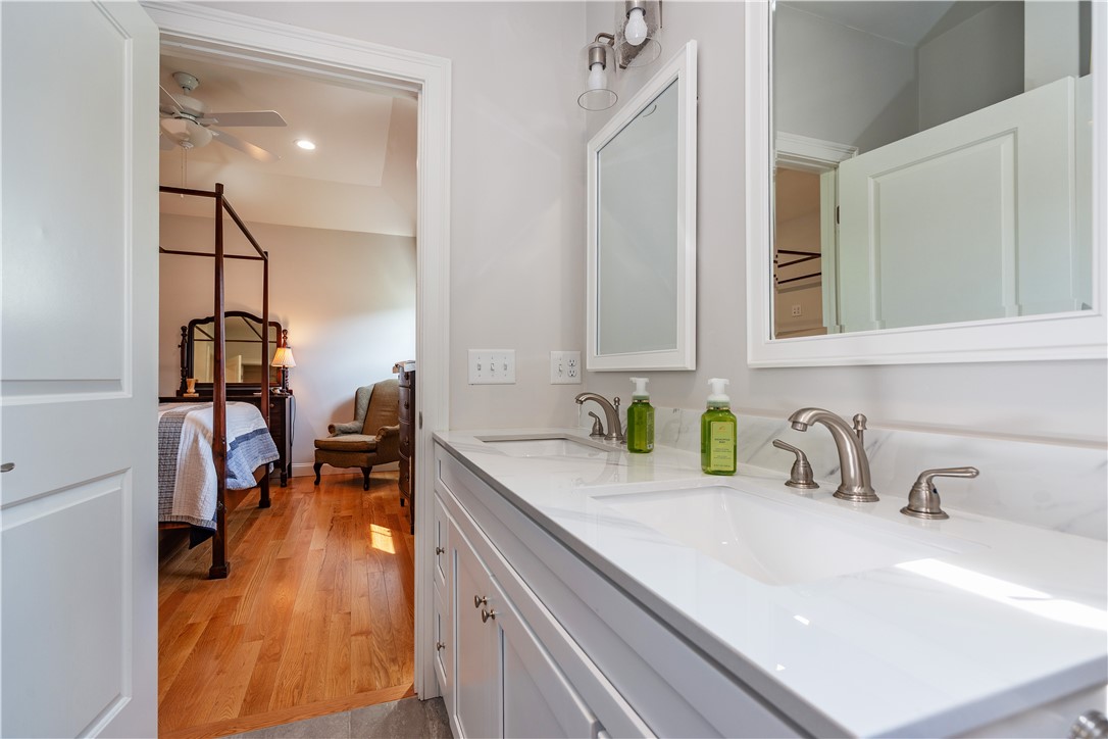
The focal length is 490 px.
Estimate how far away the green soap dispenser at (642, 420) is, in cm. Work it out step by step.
Opposite edges: (642, 377), (639, 453)
Physical size: about 19.6 cm
Apparent size = sqrt((642 - 639)^2 + (453 - 377)^2) = 76 px
Distance = focal length * physical size / apparent size = 490 * 19.6 / 76 = 126.4 cm
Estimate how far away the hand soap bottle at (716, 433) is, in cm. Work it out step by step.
Opposite edges: (719, 378), (718, 475)
Physical size: about 19.6 cm
Apparent size = sqrt((719 - 718)^2 + (475 - 378)^2) = 97 px
Distance = focal length * physical size / apparent size = 490 * 19.6 / 97 = 99.0 cm
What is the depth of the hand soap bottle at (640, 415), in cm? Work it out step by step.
Opposite edges: (641, 377), (639, 453)
Physical size: about 19.6 cm
Apparent size = sqrt((641 - 639)^2 + (453 - 377)^2) = 76 px
Distance = focal length * physical size / apparent size = 490 * 19.6 / 76 = 126.4 cm
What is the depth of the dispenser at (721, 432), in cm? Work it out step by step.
Opposite edges: (718, 378), (718, 475)
Physical size: about 19.7 cm
Apparent size = 475 - 378 = 97 px
Distance = focal length * physical size / apparent size = 490 * 19.7 / 97 = 99.5 cm
